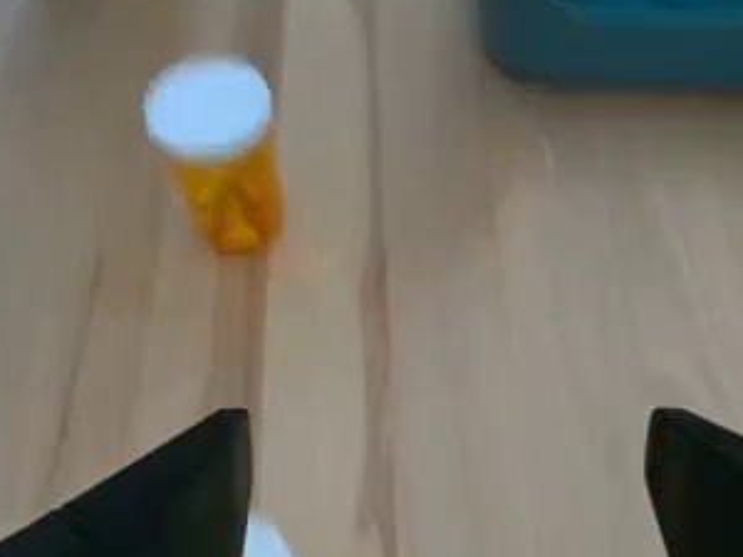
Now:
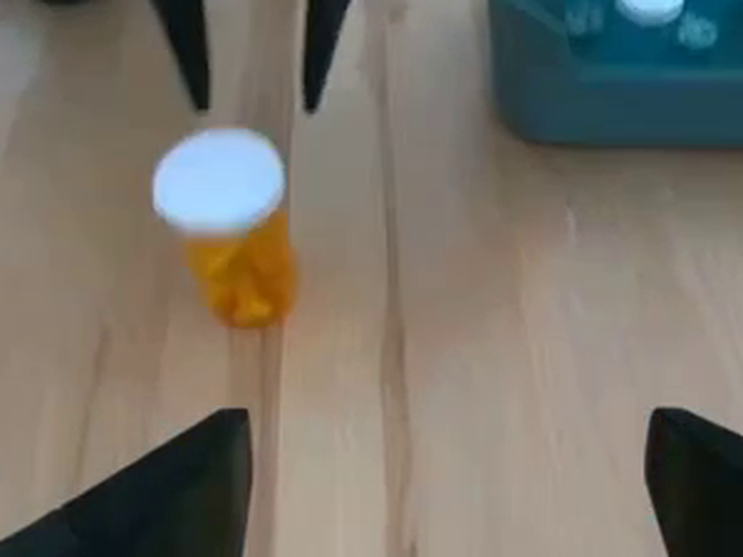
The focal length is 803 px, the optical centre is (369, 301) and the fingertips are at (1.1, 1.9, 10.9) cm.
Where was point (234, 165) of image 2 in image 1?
[224, 89]
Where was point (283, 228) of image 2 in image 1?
[271, 157]
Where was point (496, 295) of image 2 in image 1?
[476, 231]
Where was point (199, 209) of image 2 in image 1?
[189, 132]
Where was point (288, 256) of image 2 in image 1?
[275, 184]
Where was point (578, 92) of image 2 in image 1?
[562, 35]
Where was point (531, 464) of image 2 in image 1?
[506, 396]
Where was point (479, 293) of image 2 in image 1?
[459, 228]
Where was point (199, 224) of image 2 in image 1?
[189, 148]
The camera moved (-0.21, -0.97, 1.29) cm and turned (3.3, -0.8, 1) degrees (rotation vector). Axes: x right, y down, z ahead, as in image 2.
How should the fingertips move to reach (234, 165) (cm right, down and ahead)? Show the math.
Match in image 1: (224, 89)
Lens distortion: small, but there's too little parallax to triangulate reliably
Estimated depth ≈ 27.7 cm
Right of the camera = (x - centre x) · depth / focal length = (234 - 369) · 27.7 / 803 = -4.7 cm
Down from the camera = (y - centre y) · depth / focal length = (165 - 301) · 27.7 / 803 = -4.7 cm
Offset = (right, down, depth) - fingertips = (-4.7, -4.7, 27.7) - (1.1, 1.9, 10.9) = (-5.8, -6.6, 16.8) cm
Between the fingers? no
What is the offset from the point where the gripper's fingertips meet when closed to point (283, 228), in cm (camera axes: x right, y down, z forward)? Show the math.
Match in image 1: (271, 157)
Lens distortion: small
Corrected for the turn = (271, 157) rotated by (-3.3, 0.8, -1) degrees = (281, 206)
Disparity in y = 206 - 228 = -22 px
Pixels from centre = 206 - 301 = -95 px
Depth = (focal length · move down - pixels from centre · move ahead) / disparity = (803 · (-0.97) - (-95) · 1.29) / (-22) = (-778.91 - (-122.55)) / (-22) = -656.36 / (-22) = 29.8 cm
Right of the camera = (x - centre x) · depth / focal length = (283 - 369) · 29.8 / 803 = -3.2 cm
Down from the camera = (y - centre y) · depth / focal length = (228 - 301) · 29.8 / 803 = -2.7 cm
Offset = (right, down, depth) - fingertips = (-3.2, -2.7, 29.8) - (1.1, 1.9, 10.9) = (-4.3, -4.6, 18.9) cm
Between the fingers? no
